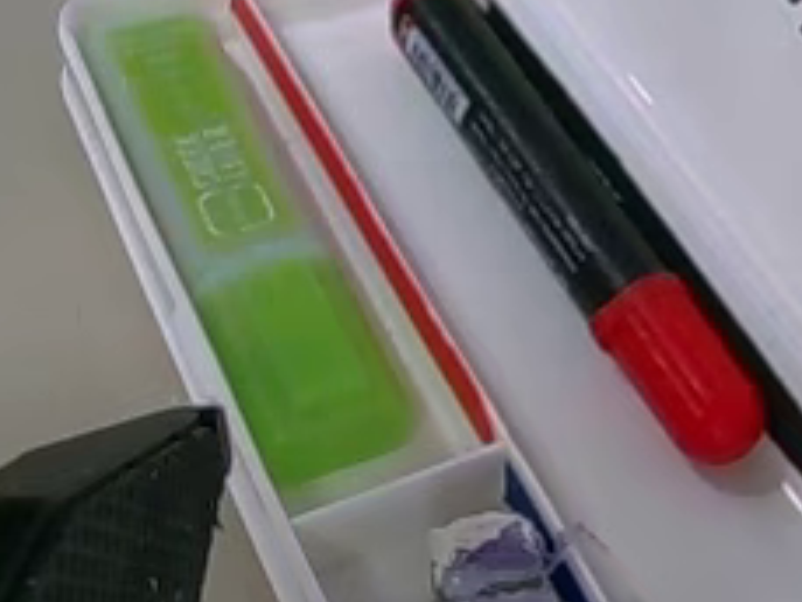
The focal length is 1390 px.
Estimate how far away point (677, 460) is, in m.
0.241
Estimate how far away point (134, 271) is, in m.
0.260
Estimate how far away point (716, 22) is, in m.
0.258
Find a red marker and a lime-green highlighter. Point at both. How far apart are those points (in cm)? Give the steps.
Red marker: pixel (646, 313), depth ≈ 23.9 cm
Lime-green highlighter: pixel (323, 400), depth ≈ 23.1 cm
Difference across the image ≈ 5.6 cm
Depth difference = 23.9 − 23.1 = 0.8 cm
Distance = √(difference across the image² + depth difference²) = √(5.6² + 0.8²) = 5.7 cm
